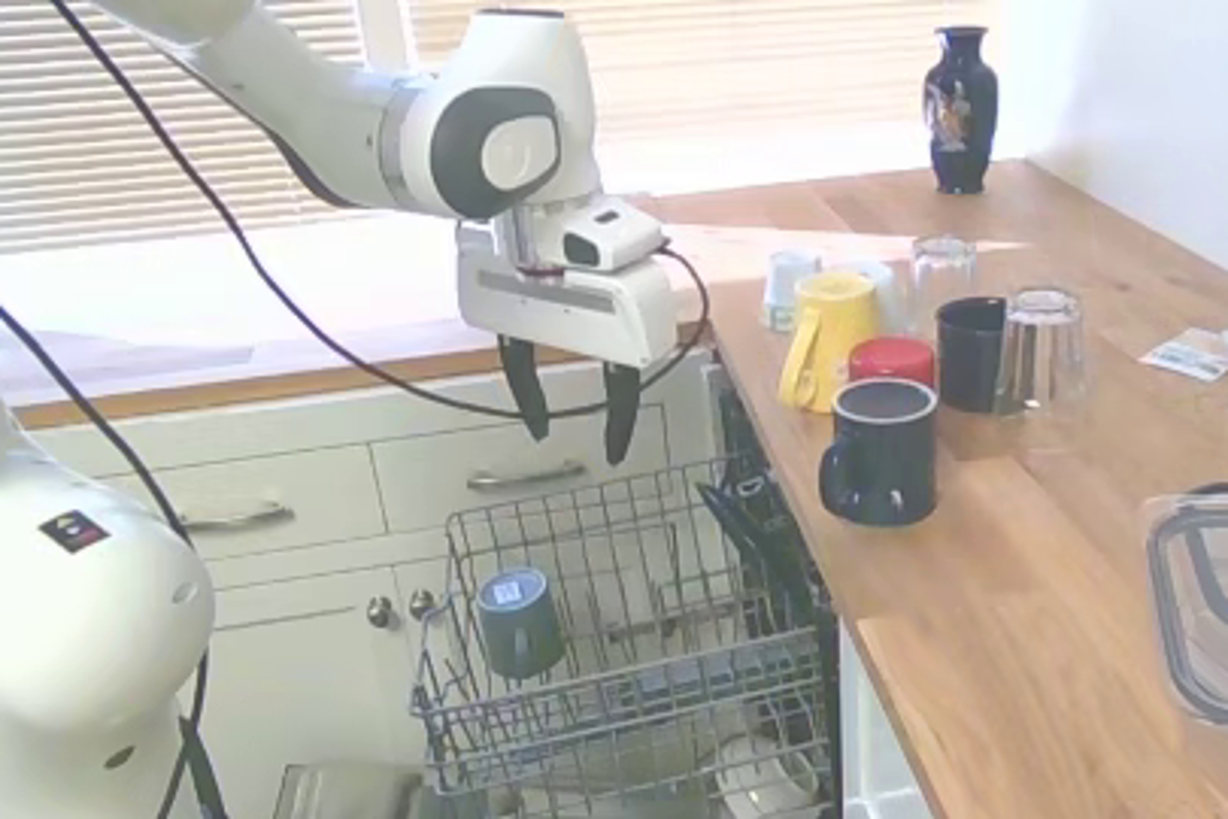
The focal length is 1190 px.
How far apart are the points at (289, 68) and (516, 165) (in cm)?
15.5
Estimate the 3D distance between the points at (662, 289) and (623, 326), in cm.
4.0
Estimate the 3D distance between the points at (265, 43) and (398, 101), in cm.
8.5
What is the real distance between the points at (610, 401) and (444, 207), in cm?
22.0
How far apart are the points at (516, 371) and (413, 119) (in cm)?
27.3
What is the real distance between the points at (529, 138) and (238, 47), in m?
0.182
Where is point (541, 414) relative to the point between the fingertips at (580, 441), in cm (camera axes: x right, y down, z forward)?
-3.5, -2.2, 1.4
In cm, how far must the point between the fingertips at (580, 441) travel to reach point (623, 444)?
5.0
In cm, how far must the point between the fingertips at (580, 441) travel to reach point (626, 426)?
5.8
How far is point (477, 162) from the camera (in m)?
0.756
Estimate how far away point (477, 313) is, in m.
0.963
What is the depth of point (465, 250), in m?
0.942
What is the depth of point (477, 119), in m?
0.753
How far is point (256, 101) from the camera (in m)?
0.751
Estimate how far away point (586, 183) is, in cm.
86.7
